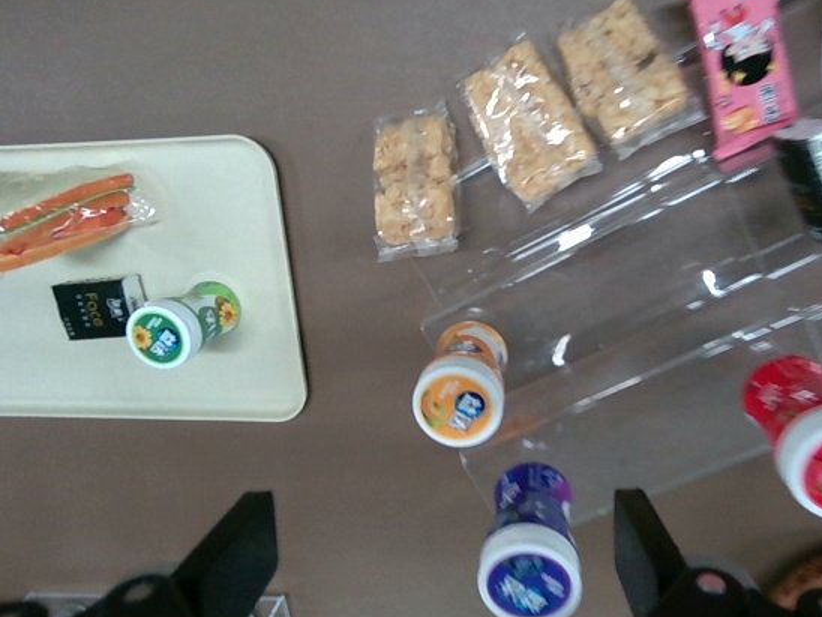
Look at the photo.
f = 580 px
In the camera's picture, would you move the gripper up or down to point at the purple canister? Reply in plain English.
Move down in the image.
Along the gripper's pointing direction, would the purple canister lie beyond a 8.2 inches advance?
Nope.
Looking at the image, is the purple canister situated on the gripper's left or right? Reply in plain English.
Right, that's it.
